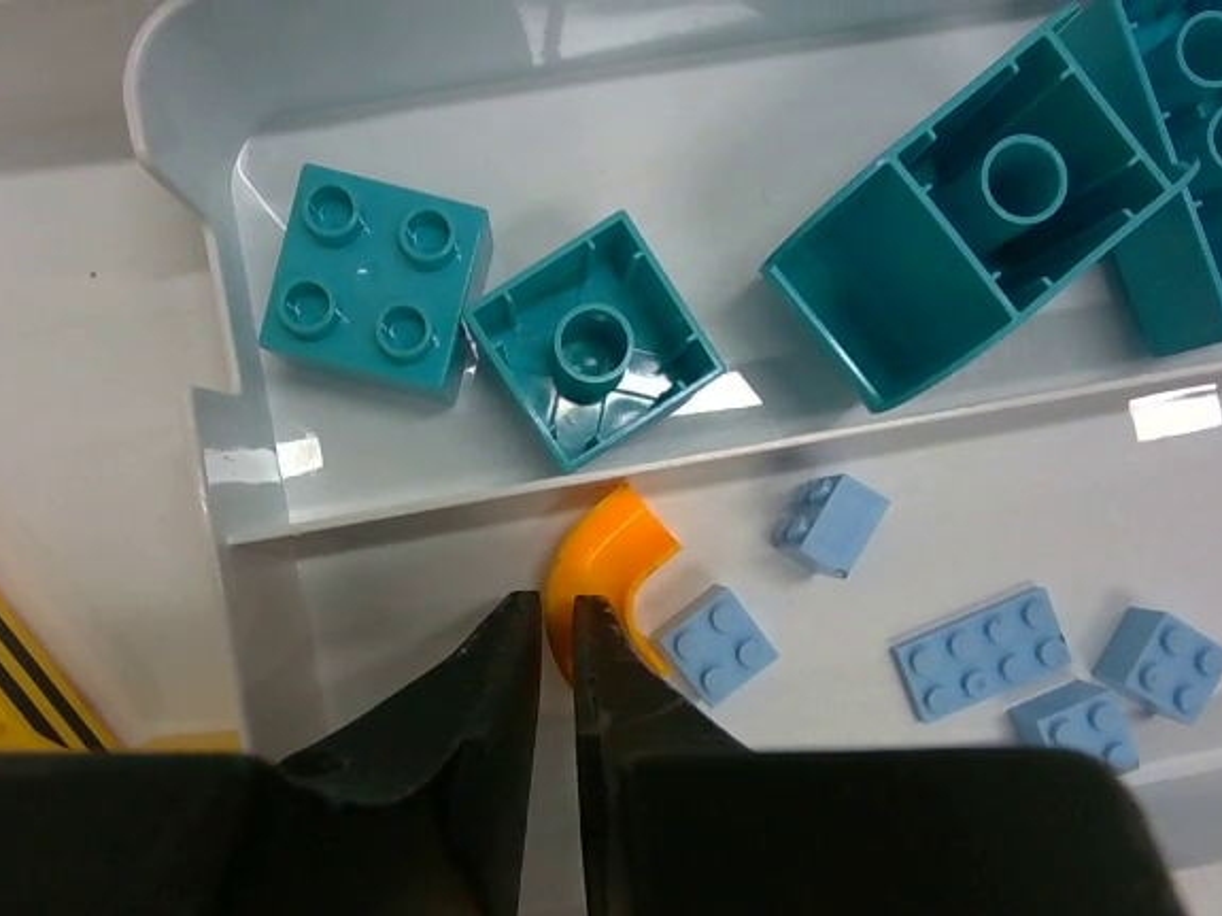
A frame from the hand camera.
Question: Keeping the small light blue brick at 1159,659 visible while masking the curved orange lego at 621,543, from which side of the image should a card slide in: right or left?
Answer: left

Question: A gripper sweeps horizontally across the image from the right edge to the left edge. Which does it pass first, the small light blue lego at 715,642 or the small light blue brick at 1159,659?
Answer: the small light blue brick

